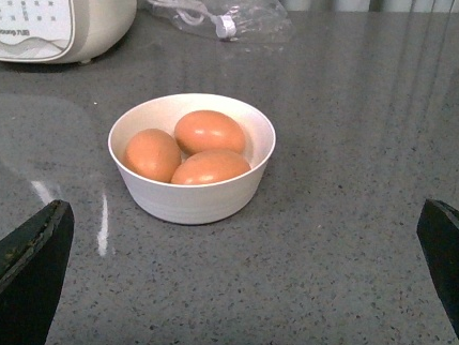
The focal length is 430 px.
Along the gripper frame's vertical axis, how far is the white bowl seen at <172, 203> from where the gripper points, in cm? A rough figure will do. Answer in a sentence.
The gripper should go 11 cm down.
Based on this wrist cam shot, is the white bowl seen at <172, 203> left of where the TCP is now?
Yes
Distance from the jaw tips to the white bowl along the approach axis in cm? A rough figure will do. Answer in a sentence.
It's 13 cm.
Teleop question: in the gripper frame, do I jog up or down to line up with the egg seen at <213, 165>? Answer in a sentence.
Go down.
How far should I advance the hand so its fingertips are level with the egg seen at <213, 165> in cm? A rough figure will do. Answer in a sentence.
It's 15 cm.
